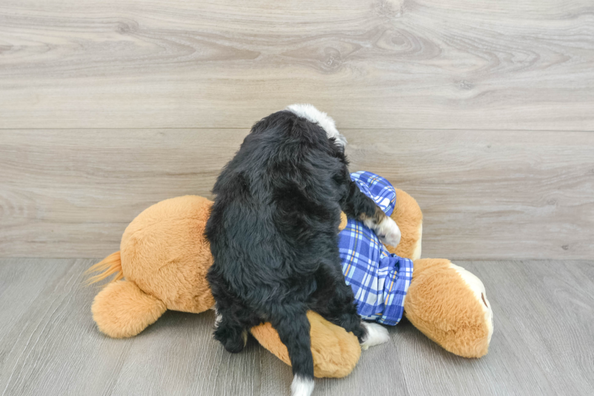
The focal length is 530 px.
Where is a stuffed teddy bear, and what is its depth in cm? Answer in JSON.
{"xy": [185, 287], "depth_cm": 70.2}
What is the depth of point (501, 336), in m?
0.703
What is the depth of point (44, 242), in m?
0.882
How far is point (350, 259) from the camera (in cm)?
66.9
